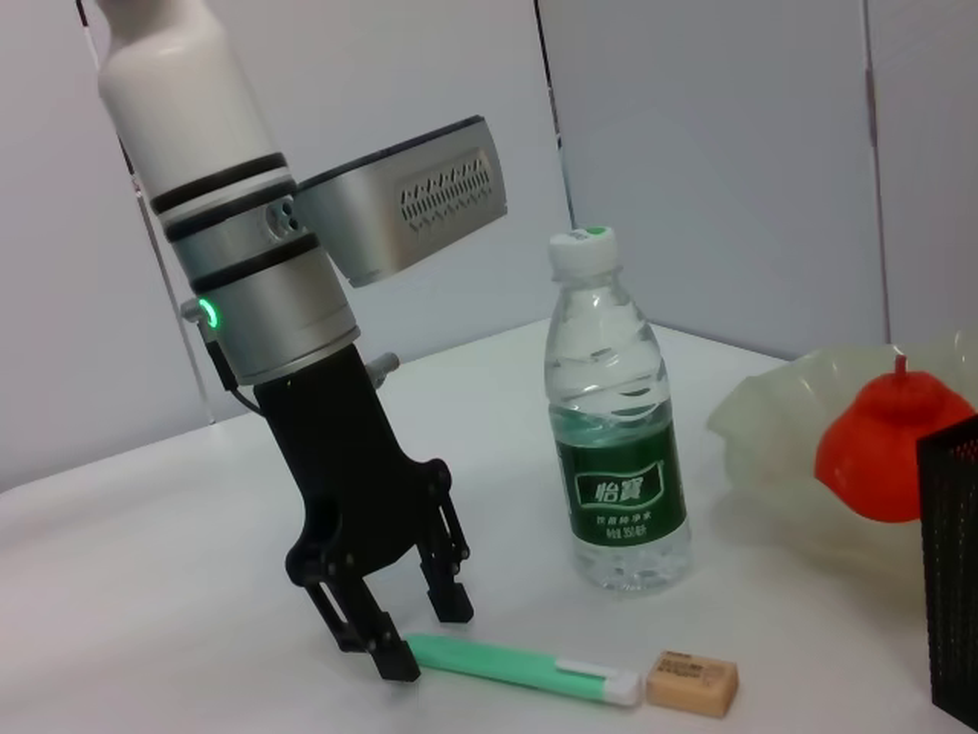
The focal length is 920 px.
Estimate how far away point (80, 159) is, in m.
0.782
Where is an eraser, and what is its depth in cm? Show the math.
Position in the image: (683, 681)
Endpoints: (649, 675), (735, 692)
Size in pixels = √((735 - 649)² + (692 - 675)²) = 88 px
Actual size ≈ 3.4 cm
Distance from the camera = focal length · actual size / size in pixels = 920 · 3.4 / 88 = 35.5 cm
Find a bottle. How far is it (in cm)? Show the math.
Position in the image: (605, 378)
Endpoints: (585, 230), (636, 590)
Size in pixels = √((636 - 585)² + (590 - 230)²) = 364 px
Actual size ≈ 17.8 cm
Distance from the camera = focal length · actual size / size in pixels = 920 · 17.8 / 364 = 45.0 cm
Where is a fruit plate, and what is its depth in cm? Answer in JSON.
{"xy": [772, 421], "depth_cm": 52.9}
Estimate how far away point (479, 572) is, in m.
0.510
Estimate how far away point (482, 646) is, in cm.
42.7
